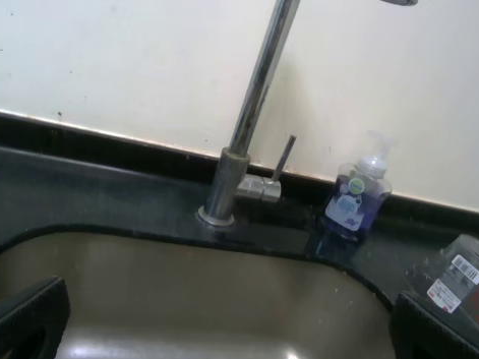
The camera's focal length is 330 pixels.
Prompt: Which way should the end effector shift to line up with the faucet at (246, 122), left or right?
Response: right

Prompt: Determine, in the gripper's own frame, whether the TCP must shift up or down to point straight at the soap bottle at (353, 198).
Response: down

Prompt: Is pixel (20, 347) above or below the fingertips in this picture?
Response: Below

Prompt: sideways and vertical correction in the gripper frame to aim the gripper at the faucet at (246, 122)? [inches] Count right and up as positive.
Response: (0.5, -1.7)

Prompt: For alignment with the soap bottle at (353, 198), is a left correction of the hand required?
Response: No

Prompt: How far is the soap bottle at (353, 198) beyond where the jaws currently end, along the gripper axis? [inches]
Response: 13.4

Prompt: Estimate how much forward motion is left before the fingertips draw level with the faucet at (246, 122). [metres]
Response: 0.295

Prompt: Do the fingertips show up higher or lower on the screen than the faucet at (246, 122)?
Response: Lower

